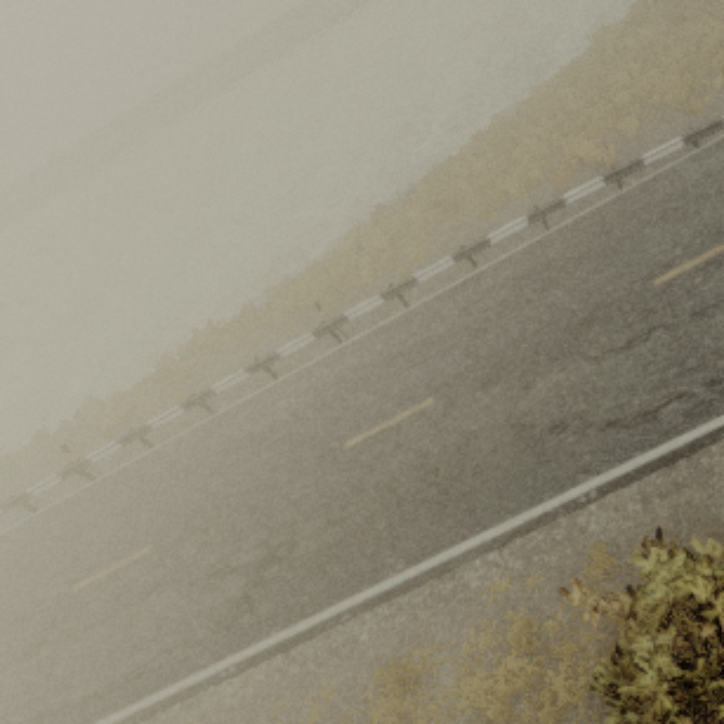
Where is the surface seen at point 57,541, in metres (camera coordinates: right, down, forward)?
(-7.30, 4.35, 21.37)

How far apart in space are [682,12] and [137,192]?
30.4 meters

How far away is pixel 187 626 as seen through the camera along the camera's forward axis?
53.5 feet

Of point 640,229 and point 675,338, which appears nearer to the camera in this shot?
point 675,338

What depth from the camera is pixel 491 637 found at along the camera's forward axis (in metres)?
12.0

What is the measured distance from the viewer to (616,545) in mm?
11593

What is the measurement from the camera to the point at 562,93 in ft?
69.2

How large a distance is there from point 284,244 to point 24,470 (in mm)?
10462

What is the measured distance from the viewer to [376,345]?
18.7 metres

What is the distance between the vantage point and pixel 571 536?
40.0ft

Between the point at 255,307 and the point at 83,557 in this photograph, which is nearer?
the point at 83,557

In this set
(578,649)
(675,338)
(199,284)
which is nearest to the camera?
(578,649)

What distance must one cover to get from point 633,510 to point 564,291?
18.1ft

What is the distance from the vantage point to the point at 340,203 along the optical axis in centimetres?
2672

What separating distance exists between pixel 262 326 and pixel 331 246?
11.8 ft

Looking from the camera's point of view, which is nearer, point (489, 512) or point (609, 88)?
point (489, 512)

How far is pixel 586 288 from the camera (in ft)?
50.1

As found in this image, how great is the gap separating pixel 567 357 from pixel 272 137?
83.5 feet

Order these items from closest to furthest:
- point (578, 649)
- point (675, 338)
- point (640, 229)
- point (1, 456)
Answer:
point (578, 649), point (675, 338), point (640, 229), point (1, 456)

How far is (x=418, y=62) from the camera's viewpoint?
104ft

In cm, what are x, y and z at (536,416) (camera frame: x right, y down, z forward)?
(333, 99, 1396)

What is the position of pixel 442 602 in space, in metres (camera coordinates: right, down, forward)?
(1.45, 4.00, 13.06)

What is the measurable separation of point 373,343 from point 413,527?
19.0 ft
